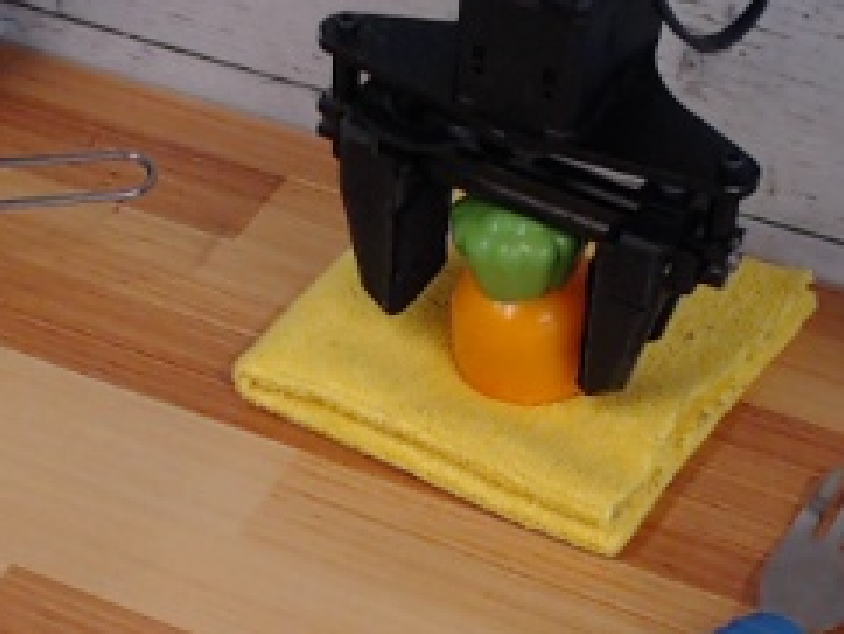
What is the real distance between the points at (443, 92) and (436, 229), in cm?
6.1
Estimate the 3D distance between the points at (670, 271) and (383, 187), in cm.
6.9
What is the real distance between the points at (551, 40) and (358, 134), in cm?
5.9
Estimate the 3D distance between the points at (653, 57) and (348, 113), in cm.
6.8
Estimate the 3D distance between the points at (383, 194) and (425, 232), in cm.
3.2
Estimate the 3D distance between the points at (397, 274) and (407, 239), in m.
0.009
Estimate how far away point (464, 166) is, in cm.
47.1
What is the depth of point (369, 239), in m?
0.489
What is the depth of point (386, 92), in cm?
47.0
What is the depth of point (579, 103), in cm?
43.6
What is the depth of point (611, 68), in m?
0.445
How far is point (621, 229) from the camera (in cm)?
45.3
